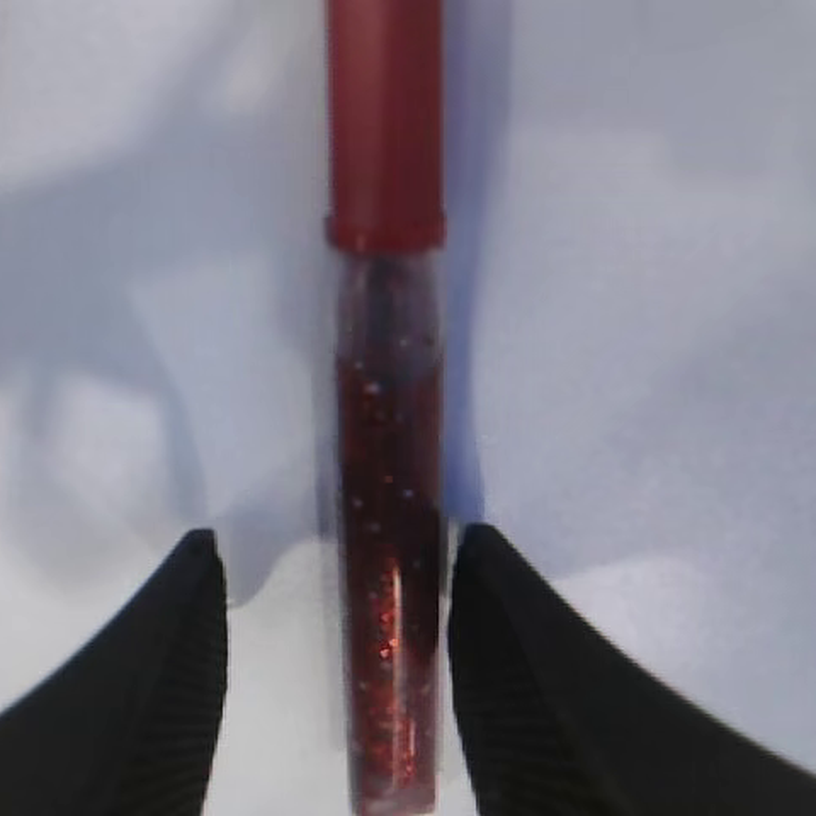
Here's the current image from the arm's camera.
How far laterally do the gripper fingers have to travel to be aligned with the red glitter glue pen seen at 385,43?
=> Right: 0.005 meters.
